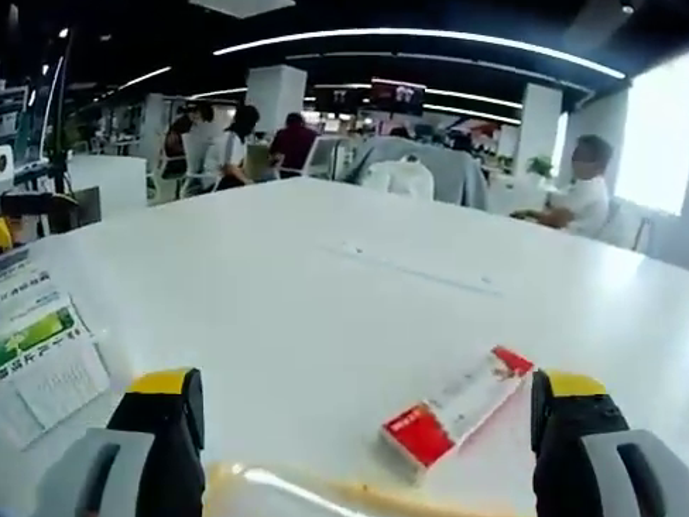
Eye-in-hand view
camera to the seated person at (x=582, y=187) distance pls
About 1.30 m
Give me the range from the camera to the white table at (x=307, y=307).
About 0.32 m
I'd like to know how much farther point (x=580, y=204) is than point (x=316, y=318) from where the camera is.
About 0.97 m
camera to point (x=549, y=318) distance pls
About 0.32 m
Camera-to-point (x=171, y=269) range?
About 0.36 m
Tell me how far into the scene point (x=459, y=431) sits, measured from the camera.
About 0.16 m
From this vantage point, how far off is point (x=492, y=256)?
About 0.52 m
